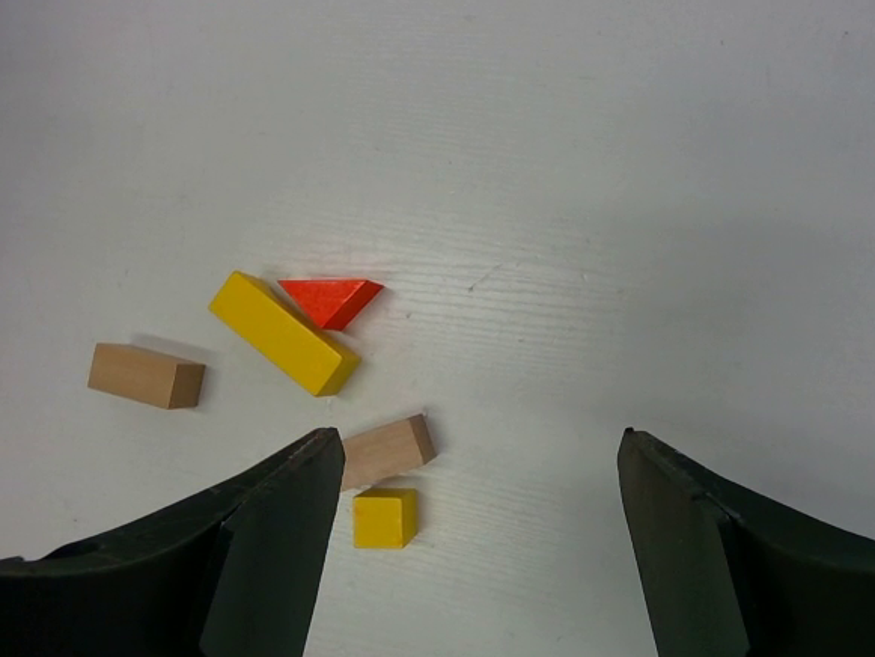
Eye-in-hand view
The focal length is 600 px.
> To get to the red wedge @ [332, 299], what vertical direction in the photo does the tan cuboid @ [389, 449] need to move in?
up
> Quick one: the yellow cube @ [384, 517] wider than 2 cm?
yes
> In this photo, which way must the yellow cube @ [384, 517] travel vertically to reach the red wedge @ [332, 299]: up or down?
up
